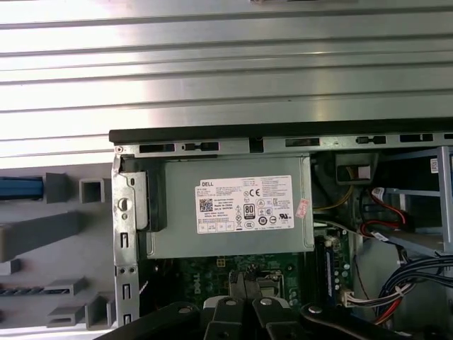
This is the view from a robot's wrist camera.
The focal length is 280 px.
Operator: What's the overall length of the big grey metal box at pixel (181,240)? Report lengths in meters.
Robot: Approx. 0.114 m.
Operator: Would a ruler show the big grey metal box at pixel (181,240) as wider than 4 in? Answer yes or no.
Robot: No.
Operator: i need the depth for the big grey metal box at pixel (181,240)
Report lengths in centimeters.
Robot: Approx. 22.1 cm.
